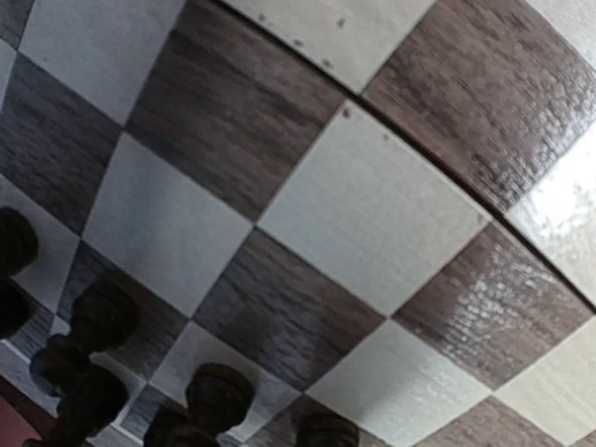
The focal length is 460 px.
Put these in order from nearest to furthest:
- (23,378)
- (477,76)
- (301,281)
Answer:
(477,76), (301,281), (23,378)

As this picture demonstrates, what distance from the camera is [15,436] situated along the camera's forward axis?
18.0 centimetres

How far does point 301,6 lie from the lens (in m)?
0.064

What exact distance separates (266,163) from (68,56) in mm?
44

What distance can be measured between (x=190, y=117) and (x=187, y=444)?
0.063 m

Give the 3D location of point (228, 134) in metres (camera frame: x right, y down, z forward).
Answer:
(-0.012, -0.015, 0.076)

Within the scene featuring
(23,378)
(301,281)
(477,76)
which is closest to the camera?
(477,76)

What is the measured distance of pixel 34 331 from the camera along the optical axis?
11.5 centimetres

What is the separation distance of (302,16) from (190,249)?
48mm

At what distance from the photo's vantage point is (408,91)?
2.60 inches

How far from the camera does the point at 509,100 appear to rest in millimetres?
63

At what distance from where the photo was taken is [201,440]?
0.084m

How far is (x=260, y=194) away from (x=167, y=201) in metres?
0.019

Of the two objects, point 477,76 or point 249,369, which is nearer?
point 477,76

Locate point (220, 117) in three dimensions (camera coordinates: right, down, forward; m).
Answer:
(-0.013, -0.018, 0.075)

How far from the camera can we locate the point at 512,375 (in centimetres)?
8.4

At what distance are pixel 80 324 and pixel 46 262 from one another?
21mm

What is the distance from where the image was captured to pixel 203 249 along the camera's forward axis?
87 mm

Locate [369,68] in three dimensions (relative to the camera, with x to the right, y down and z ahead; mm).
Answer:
(11, -24, 66)

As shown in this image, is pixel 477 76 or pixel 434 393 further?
pixel 434 393

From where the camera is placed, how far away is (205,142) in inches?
3.05

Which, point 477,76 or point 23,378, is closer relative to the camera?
point 477,76

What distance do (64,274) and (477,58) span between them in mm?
99
